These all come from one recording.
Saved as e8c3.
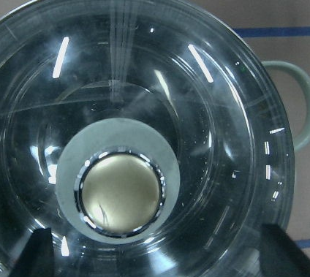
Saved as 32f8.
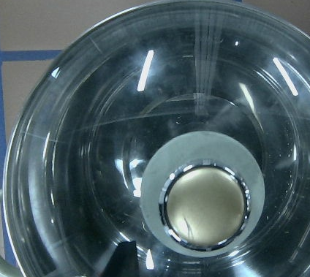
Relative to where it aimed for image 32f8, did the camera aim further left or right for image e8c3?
Right.
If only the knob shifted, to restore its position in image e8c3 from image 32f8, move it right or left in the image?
Left.
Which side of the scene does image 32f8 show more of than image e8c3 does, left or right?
Left.
